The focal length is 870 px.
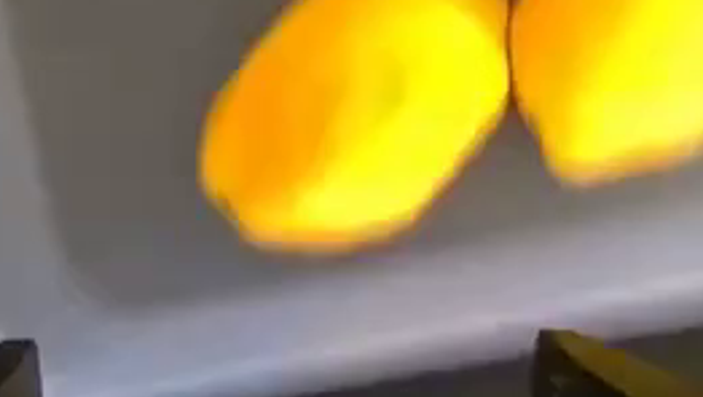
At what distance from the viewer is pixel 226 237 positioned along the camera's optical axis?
0.211 metres

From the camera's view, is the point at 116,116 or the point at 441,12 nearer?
the point at 441,12

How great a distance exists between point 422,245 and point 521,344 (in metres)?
0.033

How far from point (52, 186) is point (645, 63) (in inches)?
5.26

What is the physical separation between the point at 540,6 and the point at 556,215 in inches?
2.03

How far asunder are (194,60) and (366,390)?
3.56 inches

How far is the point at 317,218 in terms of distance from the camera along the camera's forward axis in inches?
6.83

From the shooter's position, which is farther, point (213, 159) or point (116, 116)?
point (116, 116)

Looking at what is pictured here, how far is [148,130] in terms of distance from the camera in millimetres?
211

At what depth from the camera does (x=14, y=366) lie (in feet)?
0.294

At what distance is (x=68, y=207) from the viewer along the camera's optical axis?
209mm

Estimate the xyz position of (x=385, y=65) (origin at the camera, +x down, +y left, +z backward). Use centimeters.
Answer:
(-2.5, -0.5, -16.8)

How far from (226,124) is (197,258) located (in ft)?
0.138

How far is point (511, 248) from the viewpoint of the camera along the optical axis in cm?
21.4

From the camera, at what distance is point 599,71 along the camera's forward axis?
0.587 ft

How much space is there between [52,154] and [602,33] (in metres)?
0.126

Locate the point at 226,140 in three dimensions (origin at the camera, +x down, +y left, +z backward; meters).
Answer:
(-0.012, 0.027, -0.184)

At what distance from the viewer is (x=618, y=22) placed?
0.578ft

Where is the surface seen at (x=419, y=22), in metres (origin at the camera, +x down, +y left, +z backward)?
(-0.033, -0.012, -0.170)

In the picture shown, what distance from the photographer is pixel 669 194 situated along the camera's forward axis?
8.47 inches
